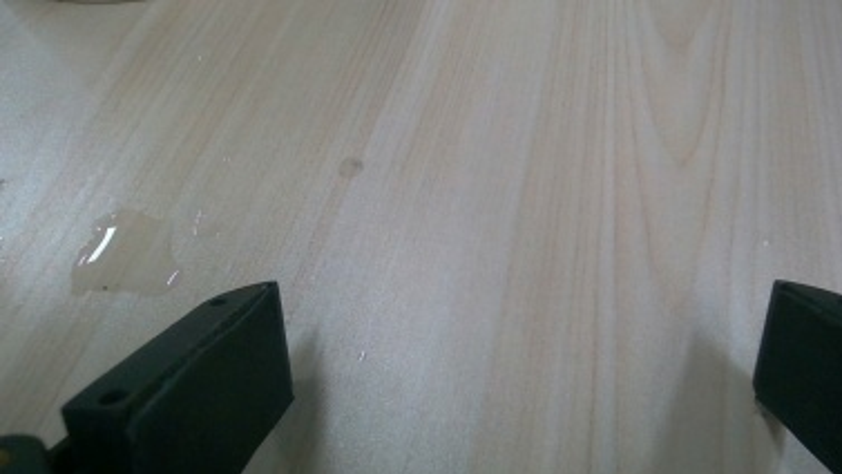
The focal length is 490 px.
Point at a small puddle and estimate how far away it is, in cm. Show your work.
Location: (121, 253)
Endpoints: (81, 251), (170, 251)
Size in pixels = 170 − 81 = 89 px
Physical size ≈ 2.0 cm
Distance = focal length × physical size / size in pixels = 490 × 2.0 / 89 = 11.0 cm
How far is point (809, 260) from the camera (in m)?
0.110
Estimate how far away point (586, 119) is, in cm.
12.8
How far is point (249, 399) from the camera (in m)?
0.074
